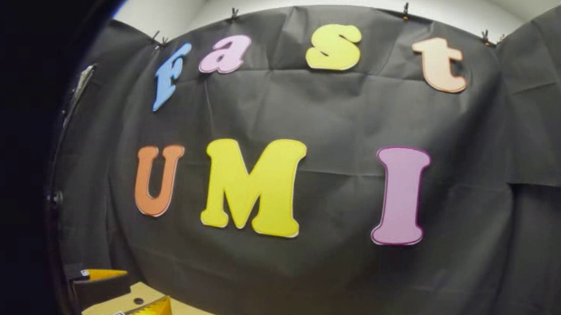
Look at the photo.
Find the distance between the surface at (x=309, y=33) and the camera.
35.9 inches
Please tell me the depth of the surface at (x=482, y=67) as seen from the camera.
29.4 inches
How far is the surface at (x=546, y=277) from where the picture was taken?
13.7 inches
